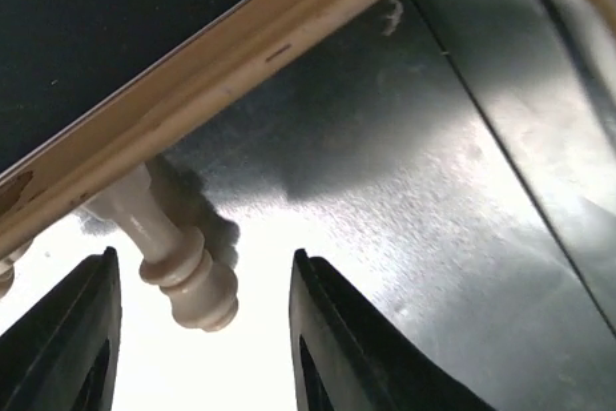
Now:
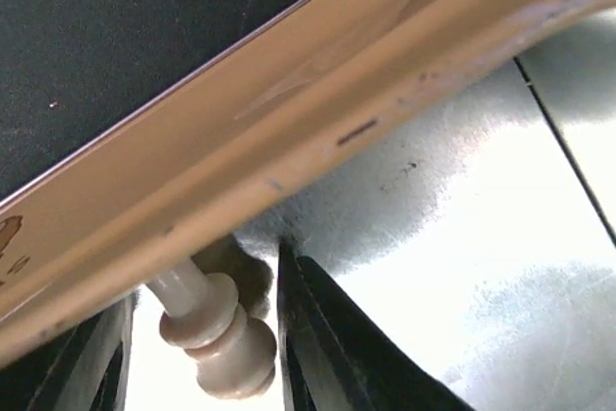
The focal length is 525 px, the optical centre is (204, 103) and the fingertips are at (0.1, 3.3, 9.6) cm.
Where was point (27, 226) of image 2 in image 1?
[38, 174]
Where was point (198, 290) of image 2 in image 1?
[170, 236]
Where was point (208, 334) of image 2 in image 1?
[179, 273]
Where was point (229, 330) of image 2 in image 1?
[197, 270]
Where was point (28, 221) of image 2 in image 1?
[39, 171]
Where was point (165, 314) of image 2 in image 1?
[144, 260]
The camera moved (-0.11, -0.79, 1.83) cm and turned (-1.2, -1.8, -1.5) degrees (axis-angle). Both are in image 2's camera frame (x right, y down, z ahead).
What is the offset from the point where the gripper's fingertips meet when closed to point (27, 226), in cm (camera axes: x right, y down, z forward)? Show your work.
Same point in image 1: (38, 174)
Lens distortion: small
Without the rotation = (38, 174) rotated by (1.2, 1.8, 1.5) degrees = (55, 158)
Shift in y = 158 - 226 = -68 px
Pixels from centre = 158 - 103 = 55 px
Depth = (focal length * move down - pixels from centre * move ahead) / shift = (525 * (-0.79) - 55 * 1.83) / (-68) = (-414.75 - 100.65) / (-68) = -515.4 / (-68) = 7.6 cm
Right of the camera = (x - centre x) * depth / focal length = (27 - 204) * 7.6 / 525 = -2.6 cm
Down from the camera = (y - centre y) * depth / focal length = (226 - 103) * 7.6 / 525 = 1.8 cm
Offset = (right, down, depth) - fingertips = (-2.6, 1.8, 7.6) - (0.1, 3.3, 9.6) = (-2.7, -1.5, -2.0) cm
Would closing now pinch that exact spot? no
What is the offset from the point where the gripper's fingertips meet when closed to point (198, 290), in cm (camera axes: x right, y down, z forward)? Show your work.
Same point in image 1: (170, 236)
Lens distortion: small
Without the rotation = (170, 236) rotated by (1.2, 1.8, 1.5) degrees = (183, 223)
Shift in y = 223 - 290 = -67 px
Pixels from centre = 223 - 103 = 120 px
Depth = (focal length * move down - pixels from centre * move ahead) / shift = (525 * (-0.79) - 120 * 1.83) / (-67) = (-414.75 - 219.6) / (-67) = -634.35 / (-67) = 9.5 cm
Right of the camera = (x - centre x) * depth / focal length = (198 - 204) * 9.5 / 525 = -0.1 cm
Down from the camera = (y - centre y) * depth / focal length = (290 - 103) * 9.5 / 525 = 3.4 cm
Offset = (right, down, depth) - fingertips = (-0.1, 3.4, 9.5) - (0.1, 3.3, 9.6) = (-0.2, 0.1, -0.1) cm
Would closing now pinch that exact spot? yes
